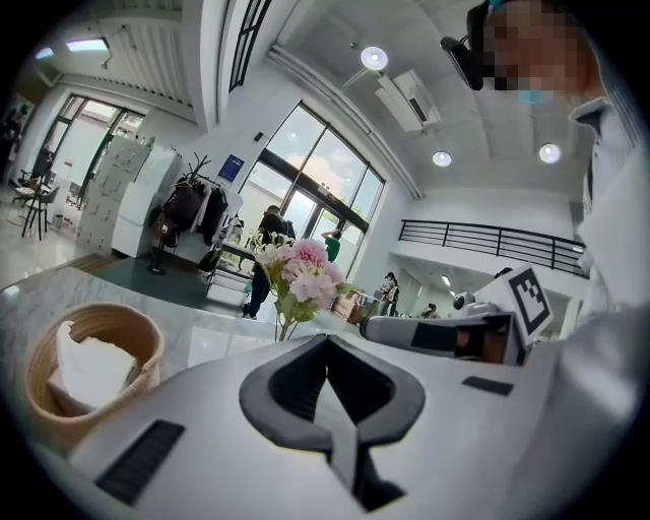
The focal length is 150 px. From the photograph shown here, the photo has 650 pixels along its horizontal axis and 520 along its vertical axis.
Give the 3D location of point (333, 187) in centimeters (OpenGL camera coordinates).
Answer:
(22.8, 191.0, -386.8)

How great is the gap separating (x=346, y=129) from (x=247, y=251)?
13.098 feet

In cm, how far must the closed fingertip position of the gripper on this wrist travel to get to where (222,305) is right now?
227.6

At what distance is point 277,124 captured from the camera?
256.1 cm

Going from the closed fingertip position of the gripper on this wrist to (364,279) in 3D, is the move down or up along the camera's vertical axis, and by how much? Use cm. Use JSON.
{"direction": "down", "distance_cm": 59.1}

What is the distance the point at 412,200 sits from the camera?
514.7 cm

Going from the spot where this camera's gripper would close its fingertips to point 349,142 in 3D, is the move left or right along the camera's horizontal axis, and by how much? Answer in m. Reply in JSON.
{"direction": "right", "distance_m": 0.711}

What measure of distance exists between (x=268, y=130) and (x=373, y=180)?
3444 millimetres

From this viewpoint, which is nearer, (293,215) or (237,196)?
(237,196)

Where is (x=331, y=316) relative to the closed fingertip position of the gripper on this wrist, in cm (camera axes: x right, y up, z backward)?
(14.9, -133.3, -346.4)

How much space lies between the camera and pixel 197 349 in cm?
25.1

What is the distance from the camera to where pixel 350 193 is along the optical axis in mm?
4191

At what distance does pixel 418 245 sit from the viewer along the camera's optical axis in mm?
4435

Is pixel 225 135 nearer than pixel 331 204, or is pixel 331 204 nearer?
pixel 225 135

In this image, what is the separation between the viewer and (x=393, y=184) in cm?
465.0

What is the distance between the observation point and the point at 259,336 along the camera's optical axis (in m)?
0.43

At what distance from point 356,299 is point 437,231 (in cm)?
330.1

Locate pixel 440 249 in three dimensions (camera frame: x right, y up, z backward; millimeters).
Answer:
(3368, 284, -3886)

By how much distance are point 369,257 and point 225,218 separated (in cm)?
389.9

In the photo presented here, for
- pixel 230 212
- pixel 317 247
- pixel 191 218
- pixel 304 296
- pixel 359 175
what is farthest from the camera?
pixel 359 175

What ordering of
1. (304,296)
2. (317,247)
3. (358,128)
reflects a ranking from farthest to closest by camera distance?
1. (358,128)
2. (317,247)
3. (304,296)

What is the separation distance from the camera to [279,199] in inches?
129.54

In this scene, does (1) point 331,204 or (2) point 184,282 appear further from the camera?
(1) point 331,204

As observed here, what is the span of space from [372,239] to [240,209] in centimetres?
363.8

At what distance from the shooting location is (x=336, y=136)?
3.63 m

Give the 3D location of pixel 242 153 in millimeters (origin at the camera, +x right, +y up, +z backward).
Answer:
(-1554, 1979, -2352)

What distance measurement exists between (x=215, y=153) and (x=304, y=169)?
1960mm
